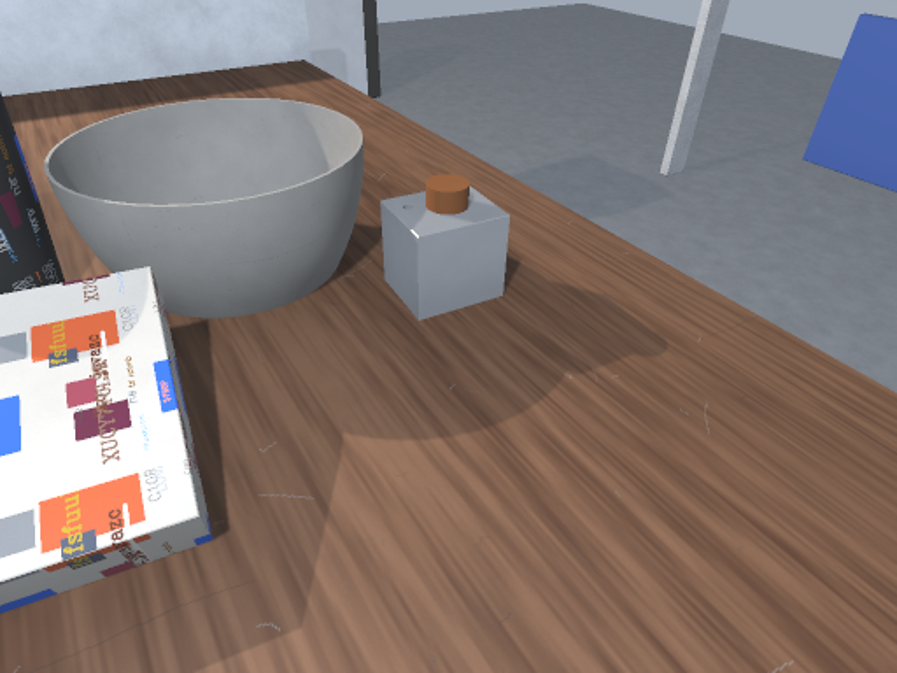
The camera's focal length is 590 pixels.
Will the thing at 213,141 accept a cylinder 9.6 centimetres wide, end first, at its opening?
yes
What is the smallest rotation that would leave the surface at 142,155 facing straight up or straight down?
about 80°
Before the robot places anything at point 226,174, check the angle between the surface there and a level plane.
about 72°
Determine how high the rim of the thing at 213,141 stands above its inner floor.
about 8.2 centimetres
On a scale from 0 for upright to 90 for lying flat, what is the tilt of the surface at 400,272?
about 0°
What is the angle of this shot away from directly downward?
about 52°
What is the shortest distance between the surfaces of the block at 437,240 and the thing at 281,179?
about 1.7 centimetres
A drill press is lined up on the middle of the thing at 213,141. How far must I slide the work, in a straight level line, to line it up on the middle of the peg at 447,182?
about 15.1 centimetres
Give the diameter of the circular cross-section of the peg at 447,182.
about 2.7 centimetres
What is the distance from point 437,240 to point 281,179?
about 19.4 centimetres
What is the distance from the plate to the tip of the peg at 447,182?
about 1.5 centimetres
